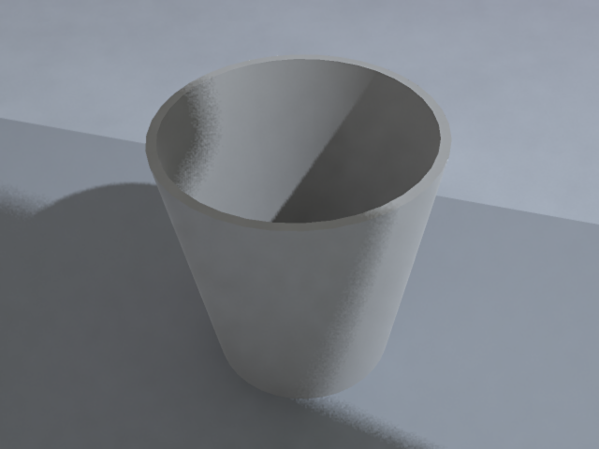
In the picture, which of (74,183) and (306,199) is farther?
(74,183)

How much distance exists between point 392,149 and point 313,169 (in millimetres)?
34

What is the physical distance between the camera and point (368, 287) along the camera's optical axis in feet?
0.684

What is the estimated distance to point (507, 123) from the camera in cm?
36.9

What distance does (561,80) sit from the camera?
39.7 cm

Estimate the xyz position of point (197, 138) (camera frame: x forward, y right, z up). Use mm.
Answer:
(239, -33, 28)

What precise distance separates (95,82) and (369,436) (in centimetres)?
25.9

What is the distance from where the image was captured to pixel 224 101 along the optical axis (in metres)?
0.243

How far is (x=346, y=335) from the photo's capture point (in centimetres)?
22.3

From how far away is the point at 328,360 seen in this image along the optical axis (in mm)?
232

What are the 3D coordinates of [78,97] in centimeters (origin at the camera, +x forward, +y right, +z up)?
(39.5, -11.8, 6.7)

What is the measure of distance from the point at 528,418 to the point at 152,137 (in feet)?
0.489

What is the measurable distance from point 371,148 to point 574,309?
0.100 metres

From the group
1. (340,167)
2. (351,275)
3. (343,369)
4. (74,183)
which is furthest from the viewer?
(74,183)

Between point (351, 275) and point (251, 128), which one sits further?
point (251, 128)

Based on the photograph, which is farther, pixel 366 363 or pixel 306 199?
pixel 306 199

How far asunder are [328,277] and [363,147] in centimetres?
7.1

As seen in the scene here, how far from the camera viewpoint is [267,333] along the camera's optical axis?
220 mm

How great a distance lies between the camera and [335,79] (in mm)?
246

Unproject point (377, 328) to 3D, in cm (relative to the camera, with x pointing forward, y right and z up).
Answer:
(23.3, 2.4, -3.3)

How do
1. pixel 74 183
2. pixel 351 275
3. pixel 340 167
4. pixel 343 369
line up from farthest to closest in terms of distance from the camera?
1. pixel 74 183
2. pixel 340 167
3. pixel 343 369
4. pixel 351 275

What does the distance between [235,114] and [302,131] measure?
0.025m

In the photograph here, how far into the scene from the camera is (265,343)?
0.739ft
